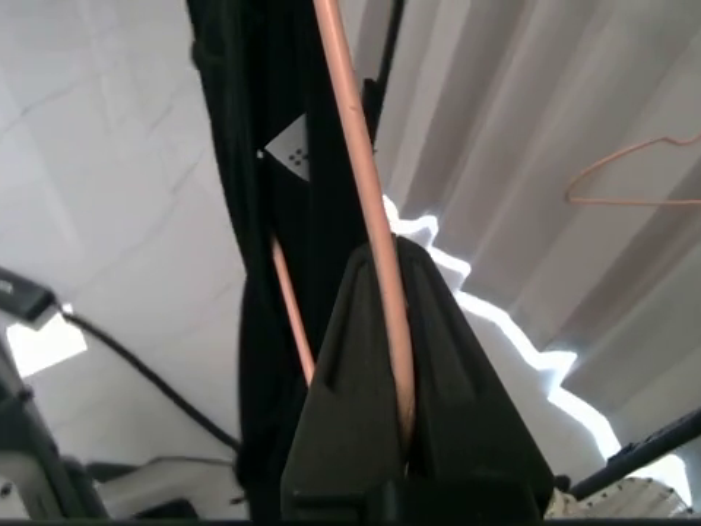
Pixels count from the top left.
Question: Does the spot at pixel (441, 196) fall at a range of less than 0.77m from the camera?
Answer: No

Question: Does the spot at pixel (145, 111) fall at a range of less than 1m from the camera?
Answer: No

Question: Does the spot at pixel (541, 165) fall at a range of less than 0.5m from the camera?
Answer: No

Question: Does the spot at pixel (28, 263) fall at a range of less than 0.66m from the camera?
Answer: No

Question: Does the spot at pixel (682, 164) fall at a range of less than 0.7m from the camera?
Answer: No

